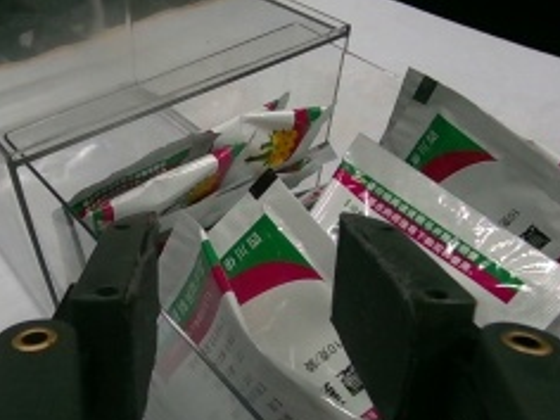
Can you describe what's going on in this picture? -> Two dark gripper fingers reach toward a group of white and silvery sachets printed with green and magenta-red designs. Some of the sachets are in or around a clear plastic box, and a few show yellow flowers. A pale surface lies beneath, with a dark area in the top right corner.
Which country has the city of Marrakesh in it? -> Morocco
From where this photo was taken, how far away is the upright sachet at x=262, y=266? Round it. -> 14 cm
How far into the scene is the point at x=285, y=195, counting from the camera? Round it. -> 14 cm
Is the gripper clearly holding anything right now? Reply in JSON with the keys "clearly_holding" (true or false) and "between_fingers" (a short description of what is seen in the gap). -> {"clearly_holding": false, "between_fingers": "a white sachet with a green and red design"}
From the camera's point of view, is the point at x=86, y=117 or the point at x=406, y=134 farther away? -> The point at x=86, y=117
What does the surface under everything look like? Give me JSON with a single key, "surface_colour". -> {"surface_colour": "white or pale grey"}
